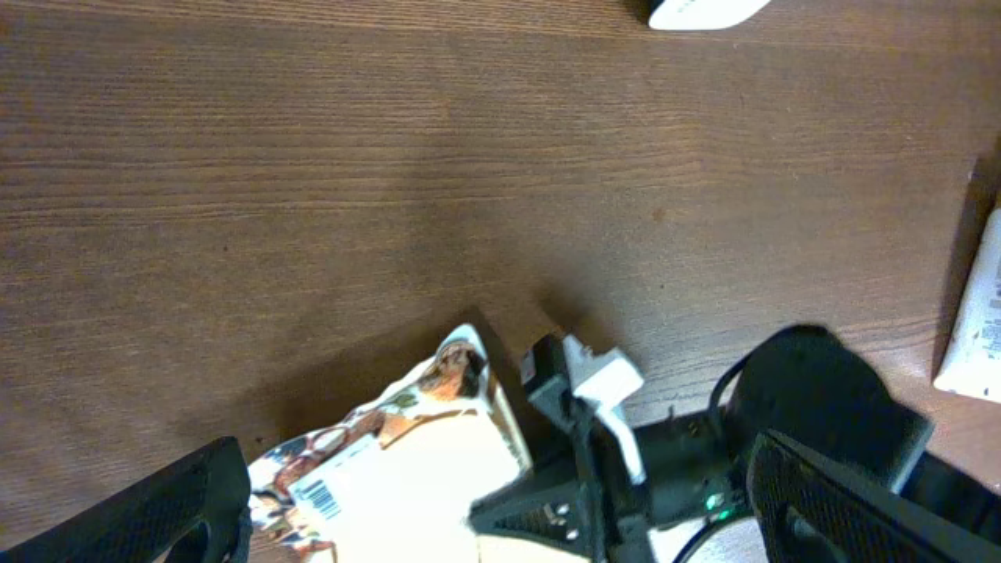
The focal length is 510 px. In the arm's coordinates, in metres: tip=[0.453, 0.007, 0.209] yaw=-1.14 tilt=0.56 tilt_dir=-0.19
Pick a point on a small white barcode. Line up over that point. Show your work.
Small white barcode: at (315, 493)
Going straight down, the gripper lands at: (374, 334)
Error right in the image ~ -0.033 m
Error up in the image ~ -0.086 m
Image right, in the arm's axes = (cos(yaw), sin(yaw)) = (cos(-1.14), sin(-1.14)) = (0.418, -0.909)
Image up, in the arm's axes = (-sin(yaw), cos(yaw)) = (0.909, 0.418)
Move = error right * image right + error up * image up = -0.033 * (0.418, -0.909) + (-0.086) * (0.909, 0.418) = (-0.092, -0.006) m
Goal = tip + move = (0.453, 0.007) + (-0.092, -0.006) = (0.361, 0.001) m
Length of the move = sqrt((-0.092)**2 + (-0.006)**2) = 0.092 m
Already lined up (within 0.02 m)? 0.092 >= 0.02, so no
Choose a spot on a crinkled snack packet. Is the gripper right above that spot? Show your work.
Crinkled snack packet: at (366, 487)
Going straight down, the gripper lands at: (374, 334)
Error right in the image ~ -0.005 m
Error up in the image ~ -0.086 m
Image right, in the arm's axes = (cos(yaw), sin(yaw)) = (cos(-1.14), sin(-1.14)) = (0.418, -0.909)
Image up, in the arm's axes = (-sin(yaw), cos(yaw)) = (0.909, 0.418)
Move = error right * image right + error up * image up = -0.005 * (0.418, -0.909) + (-0.086) * (0.909, 0.418) = (-0.080, -0.031) m
Goal = tip + move = (0.453, 0.007) + (-0.080, -0.031) = (0.373, -0.024) m
Length of the move = sqrt((-0.080)**2 + (-0.031)**2) = 0.086 m
Lined up (within 0.02 m)? 0.086 >= 0.02, so no
